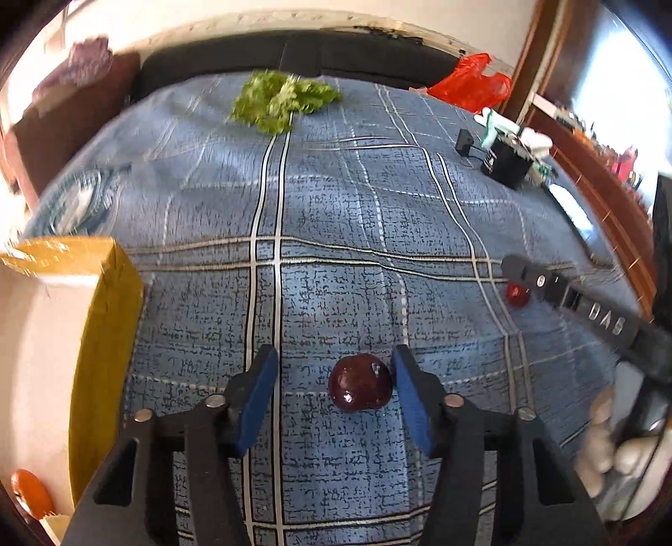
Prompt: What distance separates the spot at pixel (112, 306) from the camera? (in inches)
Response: 3.7

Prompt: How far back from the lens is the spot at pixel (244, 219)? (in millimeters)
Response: 165

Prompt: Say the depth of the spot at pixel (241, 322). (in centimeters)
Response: 13.2

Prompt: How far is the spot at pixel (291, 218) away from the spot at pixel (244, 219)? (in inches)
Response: 1.3

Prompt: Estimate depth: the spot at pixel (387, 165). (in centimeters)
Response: 22.4

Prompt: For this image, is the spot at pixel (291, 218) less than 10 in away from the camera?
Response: Yes.

